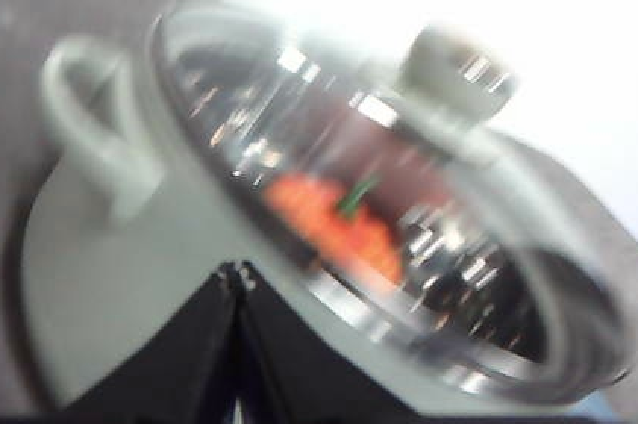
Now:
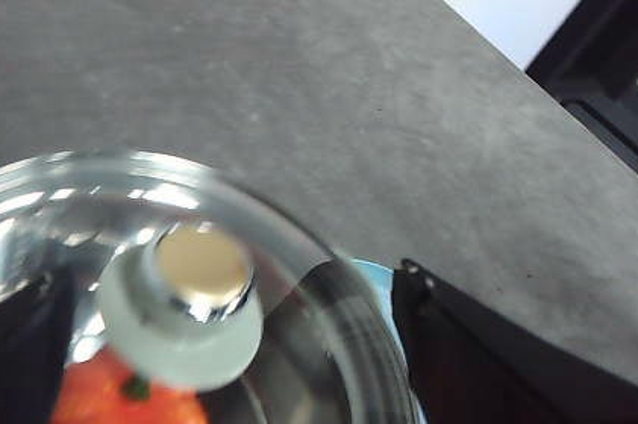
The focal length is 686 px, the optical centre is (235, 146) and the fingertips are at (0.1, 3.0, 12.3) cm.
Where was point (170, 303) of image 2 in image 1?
[449, 60]
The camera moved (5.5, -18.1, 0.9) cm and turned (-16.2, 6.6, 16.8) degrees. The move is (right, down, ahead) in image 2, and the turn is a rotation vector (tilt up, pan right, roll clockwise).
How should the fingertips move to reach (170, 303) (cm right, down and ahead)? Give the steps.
Match in image 1: (449, 60)
Lens distortion: small
Without the rotation = (449, 60) rotated by (16.2, -6.6, -16.8) degrees = (316, -195)
Shift in y = -195 − 303 = -498 px
Pixels from centre = -195 − 146 = -341 px
Depth = (focal length × move down − pixels from centre × move ahead) ÷ shift = (686 × (-18.1) − (-341) × 0.9) ÷ (-498) = (-12416.6 − (-306.9)) ÷ (-498) = -12109.7 ÷ (-498) = 24.3 cm
Right of the camera = (x − centre x) × depth ÷ focal length = (170 − 235) × 24.3 ÷ 686 = -2.3 cm
Down from the camera = (y − centre y) × depth ÷ focal length = (303 − 146) × 24.3 ÷ 686 = 5.6 cm
From the fingertips = (right, down, depth) − fingertips = (-2.3, 5.6, 24.3) − (0.1, 3.0, 12.3) = (-2.4, 2.6, 12.0) cm
If I closed now, would that point be between the fingertips? no
